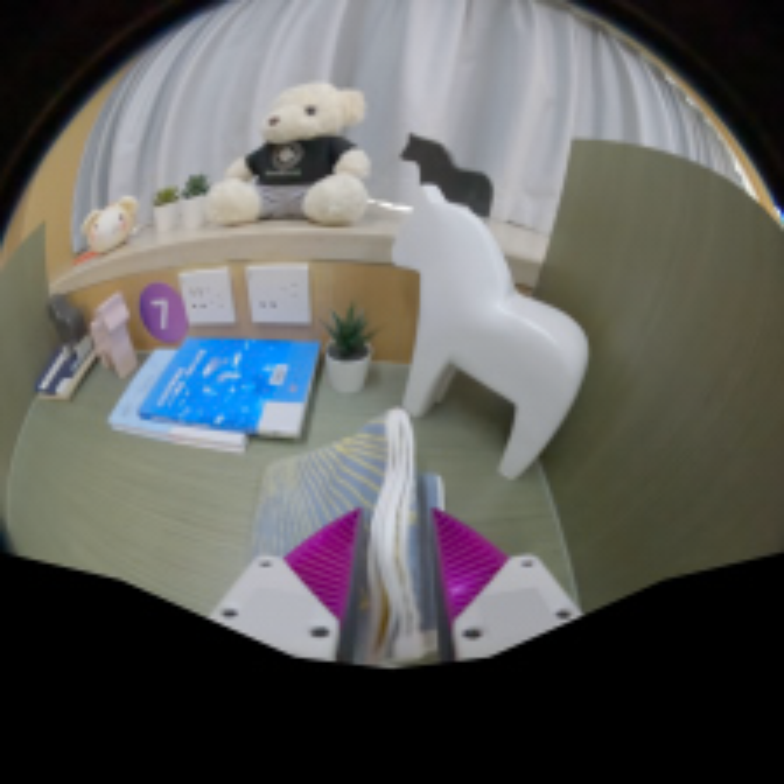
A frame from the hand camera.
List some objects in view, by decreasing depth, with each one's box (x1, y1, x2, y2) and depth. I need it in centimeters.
small potted plant: [322, 304, 378, 392]; 39.5 cm
purple round sign: [140, 284, 189, 343]; 37.9 cm
white wall socket: [245, 262, 312, 326]; 37.6 cm
white wall socket: [178, 266, 234, 326]; 37.3 cm
blue book: [140, 336, 318, 438]; 35.8 cm
black horse figurine: [402, 133, 494, 217]; 33.8 cm
small potted plant: [182, 175, 210, 228]; 33.7 cm
white plush toy: [206, 84, 371, 228]; 32.5 cm
blue book: [108, 350, 248, 452]; 29.5 cm
white horse figurine: [392, 186, 588, 480]; 26.7 cm

